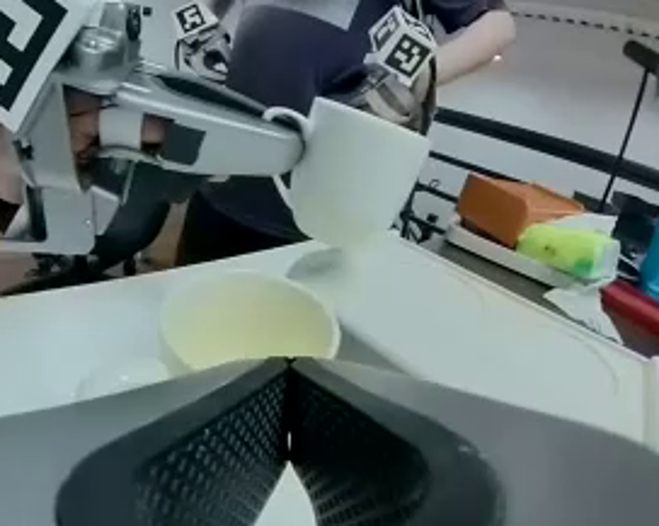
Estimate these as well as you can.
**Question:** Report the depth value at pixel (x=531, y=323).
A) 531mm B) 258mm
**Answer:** B)

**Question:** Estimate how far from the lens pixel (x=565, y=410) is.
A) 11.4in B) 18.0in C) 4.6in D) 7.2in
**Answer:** D)

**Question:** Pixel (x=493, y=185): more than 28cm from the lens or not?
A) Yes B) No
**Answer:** A)

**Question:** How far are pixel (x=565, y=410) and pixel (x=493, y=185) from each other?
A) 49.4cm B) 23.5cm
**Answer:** A)

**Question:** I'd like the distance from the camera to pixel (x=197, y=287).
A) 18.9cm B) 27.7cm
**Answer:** A)

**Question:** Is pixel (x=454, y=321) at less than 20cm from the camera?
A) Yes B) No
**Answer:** B)

